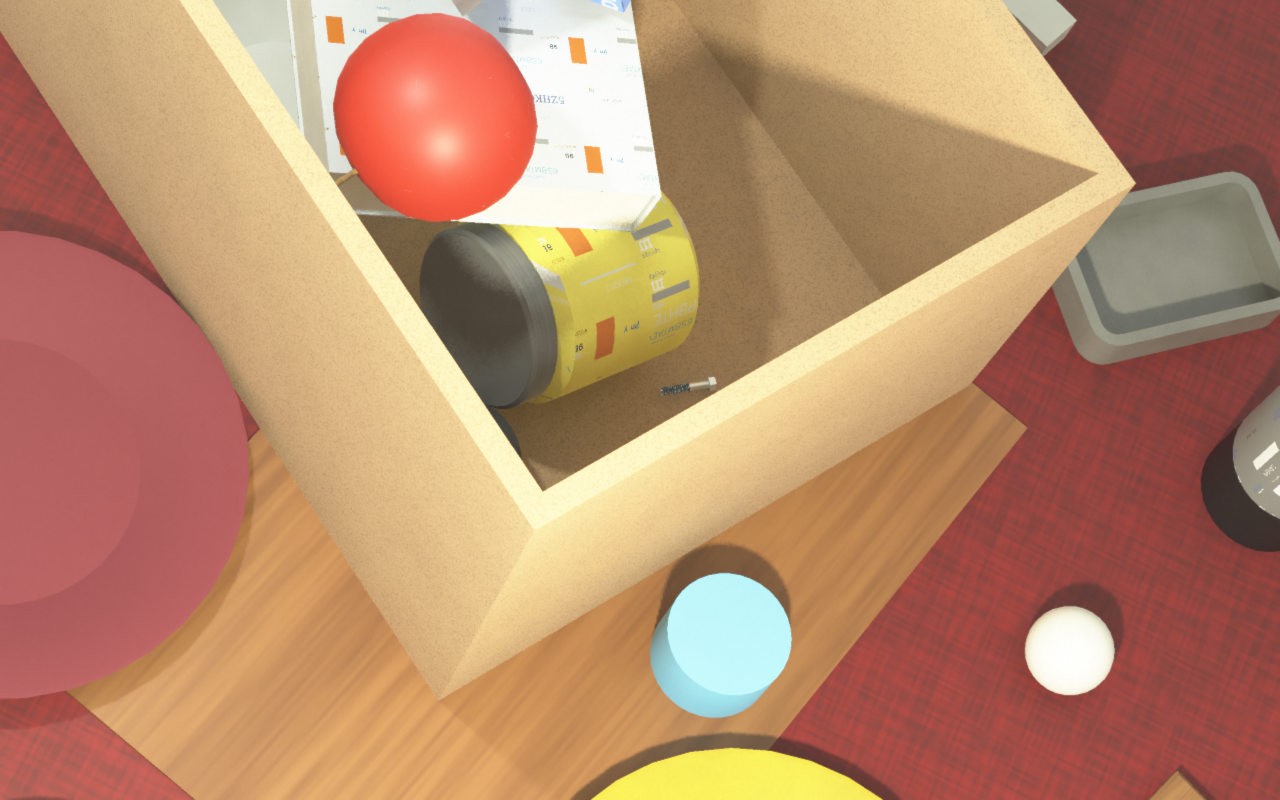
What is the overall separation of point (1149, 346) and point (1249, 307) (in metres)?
0.053

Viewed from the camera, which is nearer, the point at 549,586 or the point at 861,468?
the point at 549,586

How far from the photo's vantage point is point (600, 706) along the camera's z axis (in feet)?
4.704

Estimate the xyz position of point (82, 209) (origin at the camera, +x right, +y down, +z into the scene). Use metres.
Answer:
(-0.250, -0.085, 1.469)

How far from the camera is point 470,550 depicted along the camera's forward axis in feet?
4.234

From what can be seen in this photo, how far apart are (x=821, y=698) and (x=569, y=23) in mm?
319

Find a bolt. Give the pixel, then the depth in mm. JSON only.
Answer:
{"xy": [691, 386], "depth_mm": 1492}

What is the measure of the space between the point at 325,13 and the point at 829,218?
0.292m

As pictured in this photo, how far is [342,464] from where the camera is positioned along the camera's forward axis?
1374 millimetres

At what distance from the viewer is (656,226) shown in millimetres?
1423

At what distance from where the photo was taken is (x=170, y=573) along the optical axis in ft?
4.591

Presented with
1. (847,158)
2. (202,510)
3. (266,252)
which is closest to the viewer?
(266,252)

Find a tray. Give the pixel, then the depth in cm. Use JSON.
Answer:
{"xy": [1173, 270], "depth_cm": 157.9}

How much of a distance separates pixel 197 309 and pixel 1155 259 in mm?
465

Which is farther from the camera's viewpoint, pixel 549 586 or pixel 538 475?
pixel 538 475

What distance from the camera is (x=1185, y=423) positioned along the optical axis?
155.3 centimetres

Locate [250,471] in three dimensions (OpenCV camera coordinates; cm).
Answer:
(-17.1, 3.1, 143.9)

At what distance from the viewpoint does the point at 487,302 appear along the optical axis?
1.403 metres

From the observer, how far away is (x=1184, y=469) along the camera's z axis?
154.3 centimetres
